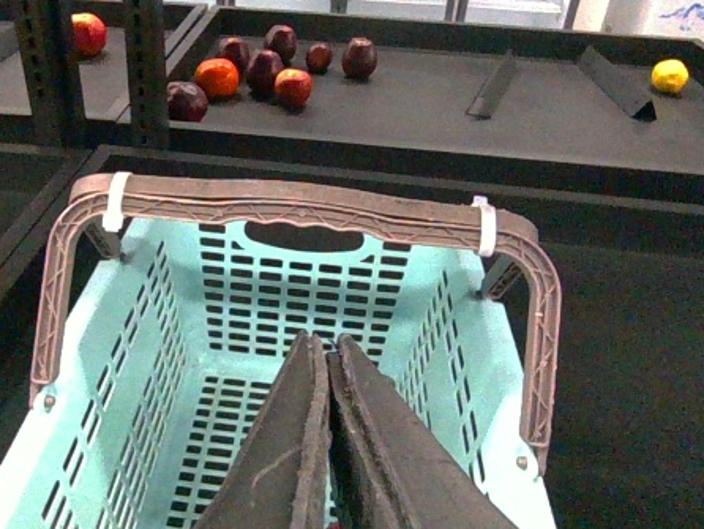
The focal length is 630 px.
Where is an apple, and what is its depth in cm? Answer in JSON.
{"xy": [294, 84], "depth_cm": 120.4}
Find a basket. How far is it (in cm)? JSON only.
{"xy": [155, 376], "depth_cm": 52.9}
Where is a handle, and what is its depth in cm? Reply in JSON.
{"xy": [393, 218], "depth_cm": 34.4}
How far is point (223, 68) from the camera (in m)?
1.241
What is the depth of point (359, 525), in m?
0.076
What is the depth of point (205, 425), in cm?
57.0
